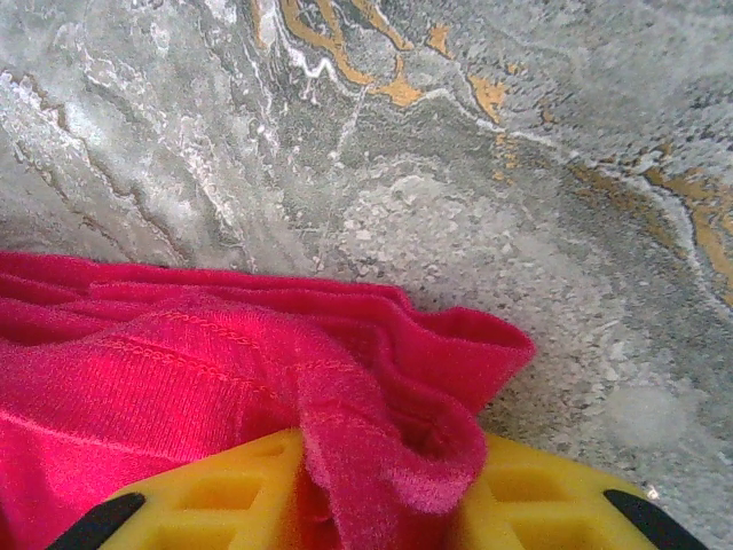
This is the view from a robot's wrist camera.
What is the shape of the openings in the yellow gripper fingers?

The openings are roughly four-sided with rounded corners.

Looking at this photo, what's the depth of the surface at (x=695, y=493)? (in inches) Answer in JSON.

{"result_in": 2.9}

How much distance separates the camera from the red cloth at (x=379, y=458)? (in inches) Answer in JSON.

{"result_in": 2.6}

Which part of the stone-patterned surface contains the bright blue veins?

None; its colored veins are golden-tan, not blue.

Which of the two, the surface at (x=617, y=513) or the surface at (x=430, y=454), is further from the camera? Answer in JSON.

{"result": "surface at (x=430, y=454)"}

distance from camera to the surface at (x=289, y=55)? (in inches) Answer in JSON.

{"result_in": 3.4}

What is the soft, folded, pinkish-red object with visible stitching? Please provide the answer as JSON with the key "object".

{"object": "cloth"}

